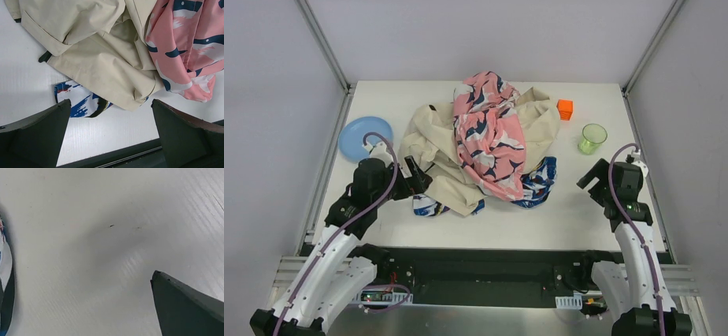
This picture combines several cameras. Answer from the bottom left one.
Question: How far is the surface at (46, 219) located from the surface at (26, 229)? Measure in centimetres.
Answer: About 2.6cm.

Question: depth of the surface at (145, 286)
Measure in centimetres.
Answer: About 23.7cm.

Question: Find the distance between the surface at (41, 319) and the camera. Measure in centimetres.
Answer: About 26.7cm.

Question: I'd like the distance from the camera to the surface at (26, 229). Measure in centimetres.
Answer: About 25.6cm.

